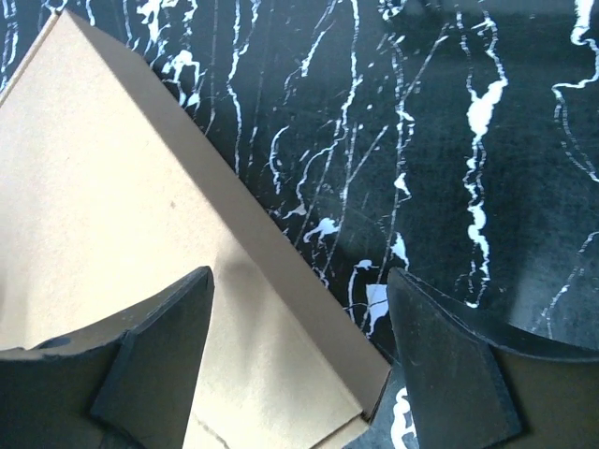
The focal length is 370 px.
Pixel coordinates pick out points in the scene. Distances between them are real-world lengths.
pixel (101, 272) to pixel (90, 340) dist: 12.0 cm.
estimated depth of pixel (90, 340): 7.6 cm.
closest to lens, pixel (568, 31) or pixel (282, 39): Pixel (568, 31).
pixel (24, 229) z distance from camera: 20.4 cm.
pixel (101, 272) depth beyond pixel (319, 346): 4.0 cm.
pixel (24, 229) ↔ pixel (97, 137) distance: 7.3 cm.
